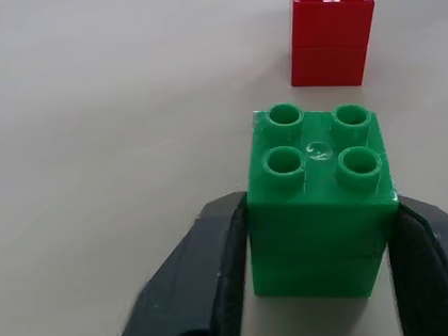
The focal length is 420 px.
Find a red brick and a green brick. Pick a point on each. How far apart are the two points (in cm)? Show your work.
Red brick: pixel (330, 25), depth ≈ 16.7 cm
Green brick: pixel (318, 201), depth ≈ 8.7 cm
Difference in the image plane ≈ 6.7 cm
Depth difference = 16.7 − 8.7 = 8.0 cm
Straight-line distance = √(difference in the image plane² + depth difference²) = √(6.7² + 8.0²) = 10.4 cm
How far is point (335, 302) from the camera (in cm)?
10.3
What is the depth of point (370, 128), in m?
0.104
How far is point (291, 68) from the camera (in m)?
0.184
